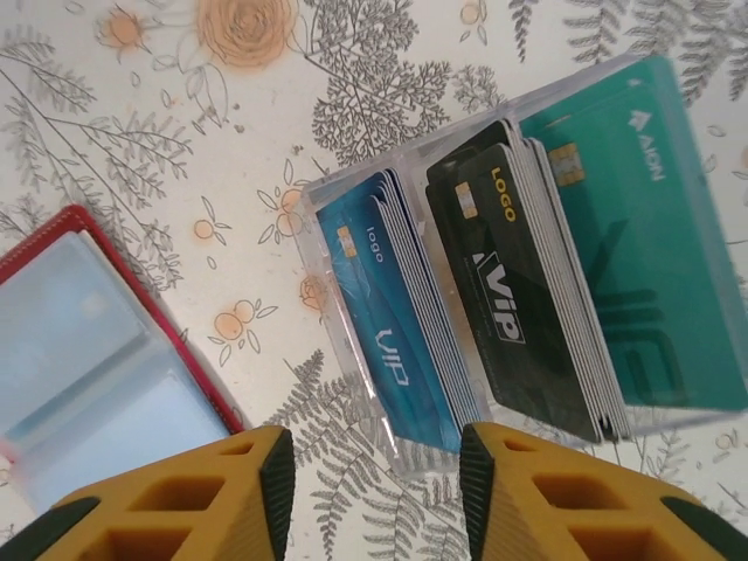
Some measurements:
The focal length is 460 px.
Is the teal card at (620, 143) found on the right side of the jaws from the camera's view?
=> Yes
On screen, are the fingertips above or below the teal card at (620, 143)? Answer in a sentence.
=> In the camera image, the fingertips are below the teal card at (620, 143).
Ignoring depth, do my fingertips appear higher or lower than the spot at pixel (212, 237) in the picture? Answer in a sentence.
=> The fingertips are lower in the picture.
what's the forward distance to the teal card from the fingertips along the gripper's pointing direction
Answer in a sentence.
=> In the gripper's forward direction, the gap from the tips to the teal card measures 5.4 cm.
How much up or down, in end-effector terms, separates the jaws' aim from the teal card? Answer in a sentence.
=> The vertical component of the teal card's offset from the gripper axis, in the wrist image, is 5.1 cm up.
